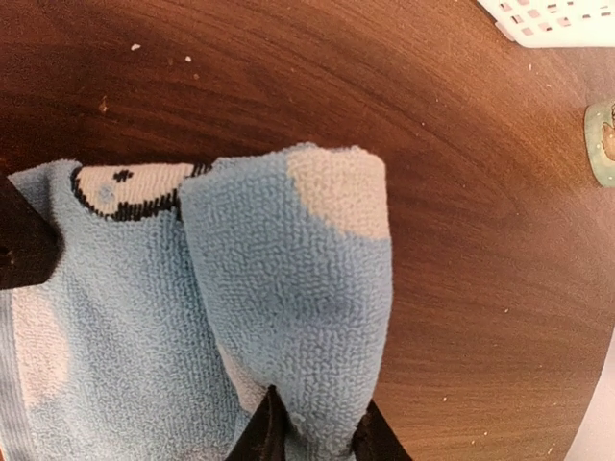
Suppose the lens faces north horizontally: is the blue towel at column 204, row 287 more to the west or east of the image centre?
=> west
If the image were mistakenly rotated 180 degrees, which side of centre would the blue towel at column 204, row 287 land on, left or right?
=> right
